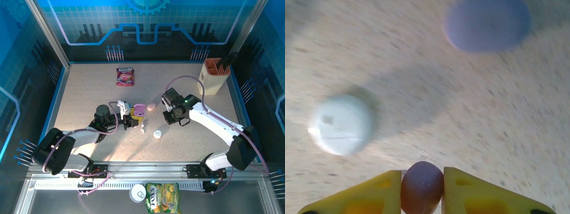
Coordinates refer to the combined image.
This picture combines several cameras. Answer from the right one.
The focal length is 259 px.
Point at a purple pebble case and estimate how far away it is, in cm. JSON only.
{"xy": [487, 22], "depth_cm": 17.7}
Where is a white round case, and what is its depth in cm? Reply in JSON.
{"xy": [342, 124], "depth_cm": 19.8}
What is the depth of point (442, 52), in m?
0.207
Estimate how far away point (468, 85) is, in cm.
21.0
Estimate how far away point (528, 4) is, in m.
0.199
